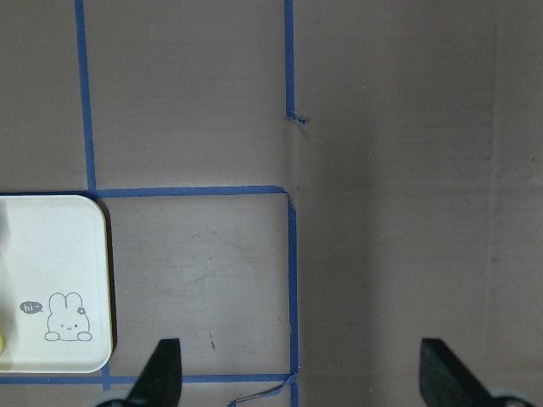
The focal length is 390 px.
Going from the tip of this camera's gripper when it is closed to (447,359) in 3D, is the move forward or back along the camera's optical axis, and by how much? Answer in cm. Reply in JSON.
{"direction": "back", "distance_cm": 3.2}

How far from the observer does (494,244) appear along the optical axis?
478 millimetres

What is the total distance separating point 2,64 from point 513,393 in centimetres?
74.4

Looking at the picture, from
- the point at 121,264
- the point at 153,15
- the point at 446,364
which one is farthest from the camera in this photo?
the point at 121,264

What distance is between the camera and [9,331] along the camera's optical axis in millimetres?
492

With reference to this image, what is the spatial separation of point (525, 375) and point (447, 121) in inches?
13.26

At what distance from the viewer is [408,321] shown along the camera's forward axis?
0.490 m

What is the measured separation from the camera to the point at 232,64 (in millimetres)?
456

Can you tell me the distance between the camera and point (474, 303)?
0.486 meters

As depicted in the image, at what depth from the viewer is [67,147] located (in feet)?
1.535

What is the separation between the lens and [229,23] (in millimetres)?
451

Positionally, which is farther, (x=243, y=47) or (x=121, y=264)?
(x=121, y=264)

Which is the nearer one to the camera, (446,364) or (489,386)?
(446,364)

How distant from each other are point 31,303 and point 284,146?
36.9 centimetres

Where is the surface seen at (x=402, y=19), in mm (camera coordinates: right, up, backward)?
(147, 212, -449)

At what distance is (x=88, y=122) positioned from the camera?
46.4 cm

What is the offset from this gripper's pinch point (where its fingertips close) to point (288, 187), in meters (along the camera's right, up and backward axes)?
(0.006, 0.078, -0.312)

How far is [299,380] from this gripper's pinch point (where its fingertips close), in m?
0.377

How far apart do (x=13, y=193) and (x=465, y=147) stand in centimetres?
54.5

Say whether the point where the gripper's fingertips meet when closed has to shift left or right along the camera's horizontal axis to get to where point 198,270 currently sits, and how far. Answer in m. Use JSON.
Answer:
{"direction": "left", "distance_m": 0.104}

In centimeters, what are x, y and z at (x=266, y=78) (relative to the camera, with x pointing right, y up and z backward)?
(-0.8, 14.7, -45.7)

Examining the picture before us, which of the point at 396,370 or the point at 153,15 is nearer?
the point at 153,15

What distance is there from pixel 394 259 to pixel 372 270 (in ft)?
0.097

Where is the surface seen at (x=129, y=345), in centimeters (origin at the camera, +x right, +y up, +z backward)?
(-18.1, -17.7, -49.5)

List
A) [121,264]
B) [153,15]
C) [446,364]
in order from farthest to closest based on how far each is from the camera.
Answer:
[121,264]
[153,15]
[446,364]

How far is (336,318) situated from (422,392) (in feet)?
1.156

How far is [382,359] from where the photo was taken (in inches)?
19.50
